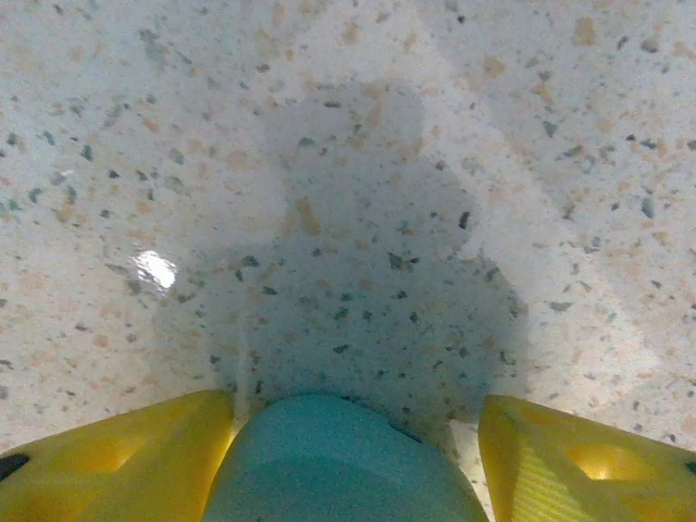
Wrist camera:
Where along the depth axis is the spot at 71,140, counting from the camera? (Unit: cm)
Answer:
7.9 centimetres, roughly.
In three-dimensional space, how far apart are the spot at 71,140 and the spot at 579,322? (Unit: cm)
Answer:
About 10.8 centimetres.
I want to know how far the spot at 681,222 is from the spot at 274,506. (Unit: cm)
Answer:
It comes to 9.4 centimetres.
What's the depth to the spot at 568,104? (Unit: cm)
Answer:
7.9 centimetres.
